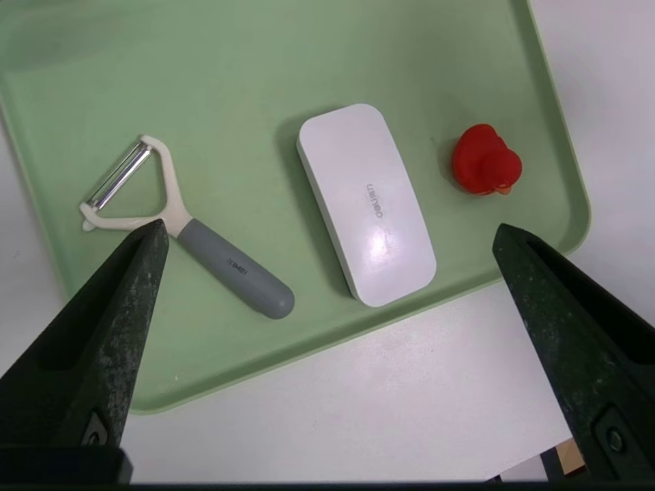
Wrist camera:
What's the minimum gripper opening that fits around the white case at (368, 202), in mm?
about 62 millimeters
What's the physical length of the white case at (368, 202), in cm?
about 13.0 centimeters
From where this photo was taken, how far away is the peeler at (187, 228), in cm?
about 27.1 centimeters
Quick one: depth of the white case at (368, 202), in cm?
about 27.9 centimeters
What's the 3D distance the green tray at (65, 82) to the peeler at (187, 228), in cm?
about 12.1 centimeters
